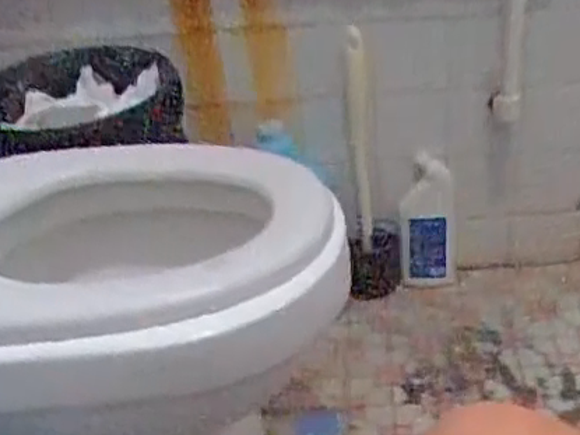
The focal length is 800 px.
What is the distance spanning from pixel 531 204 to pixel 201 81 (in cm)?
59.5

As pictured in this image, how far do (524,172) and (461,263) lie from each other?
18.8 centimetres

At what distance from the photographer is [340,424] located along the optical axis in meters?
1.065

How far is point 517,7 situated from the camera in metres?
1.257

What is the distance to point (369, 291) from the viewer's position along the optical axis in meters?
1.349

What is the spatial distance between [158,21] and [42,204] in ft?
1.538

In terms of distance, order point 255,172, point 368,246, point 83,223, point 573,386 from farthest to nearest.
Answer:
point 368,246 → point 573,386 → point 83,223 → point 255,172

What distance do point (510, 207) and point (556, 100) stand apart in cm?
19.5

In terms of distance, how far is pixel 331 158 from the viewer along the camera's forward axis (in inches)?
52.54

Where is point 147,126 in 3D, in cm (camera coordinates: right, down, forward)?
(-18.4, -11.7, 107.7)

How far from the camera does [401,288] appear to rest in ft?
4.466

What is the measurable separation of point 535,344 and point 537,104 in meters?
0.373

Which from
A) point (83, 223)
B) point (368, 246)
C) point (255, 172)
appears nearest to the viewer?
point (255, 172)

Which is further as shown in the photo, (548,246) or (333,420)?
(548,246)

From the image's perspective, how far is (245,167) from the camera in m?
0.874

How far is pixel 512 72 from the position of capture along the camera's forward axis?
4.170 feet

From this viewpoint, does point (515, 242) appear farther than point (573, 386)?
Yes

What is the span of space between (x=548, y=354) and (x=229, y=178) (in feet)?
1.963

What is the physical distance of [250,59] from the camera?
4.071ft

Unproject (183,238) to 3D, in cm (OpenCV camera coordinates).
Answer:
(-12.7, 2.6, 98.6)

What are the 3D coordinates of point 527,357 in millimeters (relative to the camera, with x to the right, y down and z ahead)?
(356, 209, 1168)

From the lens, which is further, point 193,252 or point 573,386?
point 573,386

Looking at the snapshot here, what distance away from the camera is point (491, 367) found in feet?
3.787
